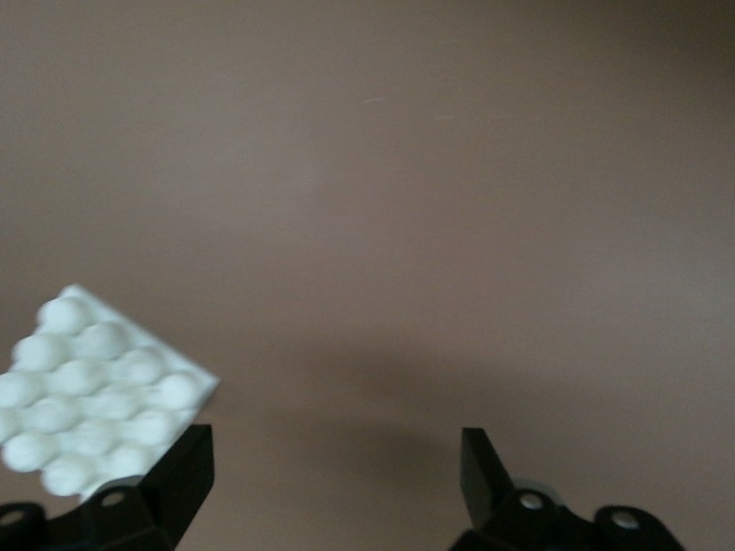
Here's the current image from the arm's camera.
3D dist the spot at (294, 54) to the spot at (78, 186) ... 18.8 centimeters
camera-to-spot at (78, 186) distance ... 32.7 centimeters
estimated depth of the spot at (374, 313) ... 34.0 centimeters
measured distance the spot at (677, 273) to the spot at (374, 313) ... 24.3 centimeters
